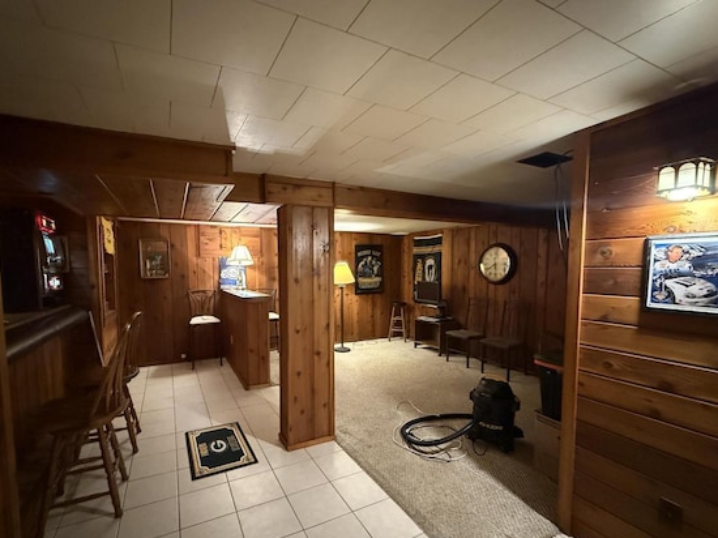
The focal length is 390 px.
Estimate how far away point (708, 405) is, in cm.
183.8
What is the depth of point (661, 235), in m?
1.938
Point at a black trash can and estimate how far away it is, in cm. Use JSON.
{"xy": [550, 383], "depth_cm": 284.1}
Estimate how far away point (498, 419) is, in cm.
314.3
